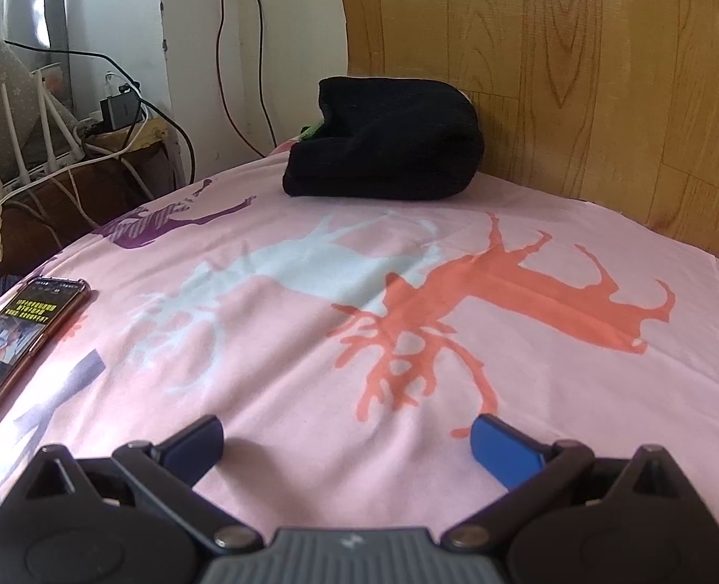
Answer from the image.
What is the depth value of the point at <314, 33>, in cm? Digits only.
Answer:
40.3
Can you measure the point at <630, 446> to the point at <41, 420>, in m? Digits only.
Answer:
0.266
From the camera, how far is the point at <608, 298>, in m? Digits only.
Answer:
0.212
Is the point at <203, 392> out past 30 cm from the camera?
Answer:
No
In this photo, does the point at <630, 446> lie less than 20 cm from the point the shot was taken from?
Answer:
Yes
